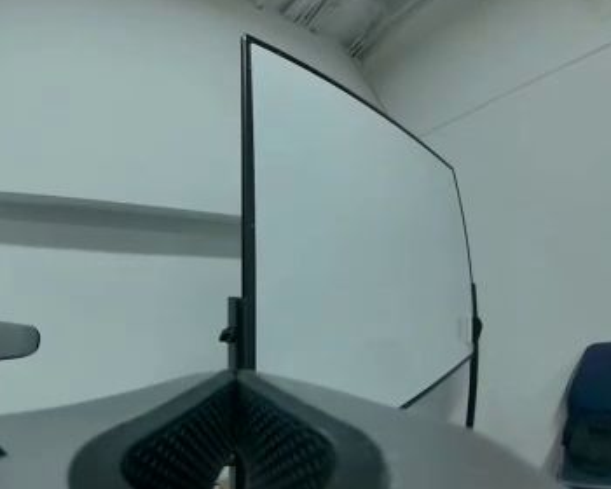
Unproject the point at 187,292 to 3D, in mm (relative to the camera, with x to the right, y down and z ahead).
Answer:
(-497, 212, 1040)

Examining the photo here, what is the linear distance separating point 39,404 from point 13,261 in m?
0.557

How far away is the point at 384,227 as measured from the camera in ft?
2.326

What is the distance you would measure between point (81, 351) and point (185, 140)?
95.0cm

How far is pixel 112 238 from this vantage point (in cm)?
85.7

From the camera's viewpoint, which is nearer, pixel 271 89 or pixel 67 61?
pixel 271 89

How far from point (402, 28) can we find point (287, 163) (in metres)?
2.137

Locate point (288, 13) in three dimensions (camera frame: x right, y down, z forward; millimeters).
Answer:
(-31, -1647, 1532)

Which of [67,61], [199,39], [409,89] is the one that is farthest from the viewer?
[409,89]

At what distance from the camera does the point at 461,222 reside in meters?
1.242

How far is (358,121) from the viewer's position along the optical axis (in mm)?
729

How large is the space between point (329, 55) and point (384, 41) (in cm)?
53.2

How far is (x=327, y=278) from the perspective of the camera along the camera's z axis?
1.727 feet

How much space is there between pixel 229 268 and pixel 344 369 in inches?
32.05

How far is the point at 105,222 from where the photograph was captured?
846 mm

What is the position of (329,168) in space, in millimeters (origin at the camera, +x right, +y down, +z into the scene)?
(56, -169, 588)

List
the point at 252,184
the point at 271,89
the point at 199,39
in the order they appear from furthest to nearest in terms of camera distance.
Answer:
the point at 199,39 > the point at 271,89 > the point at 252,184

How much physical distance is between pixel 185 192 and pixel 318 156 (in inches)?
24.09

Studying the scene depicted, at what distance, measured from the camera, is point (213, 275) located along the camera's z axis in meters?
1.135

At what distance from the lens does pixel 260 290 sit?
1.361ft

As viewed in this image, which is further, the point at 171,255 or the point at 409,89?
the point at 409,89

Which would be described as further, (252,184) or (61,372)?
(61,372)

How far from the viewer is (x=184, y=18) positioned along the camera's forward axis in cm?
103.6
